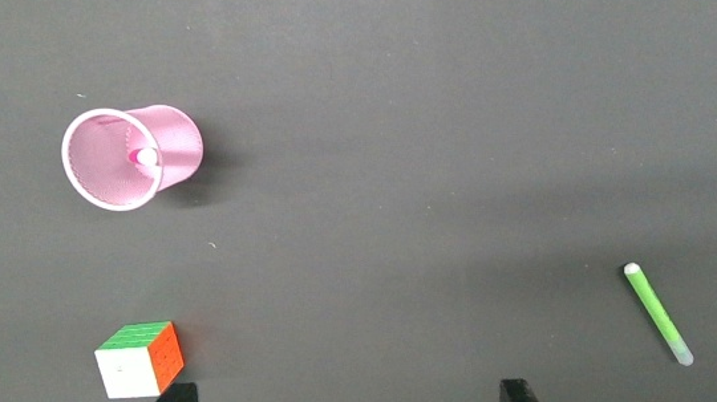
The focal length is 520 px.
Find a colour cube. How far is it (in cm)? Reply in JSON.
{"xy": [138, 358], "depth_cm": 54.0}
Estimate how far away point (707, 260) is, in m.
0.521
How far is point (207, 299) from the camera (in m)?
0.580
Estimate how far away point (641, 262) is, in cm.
52.7
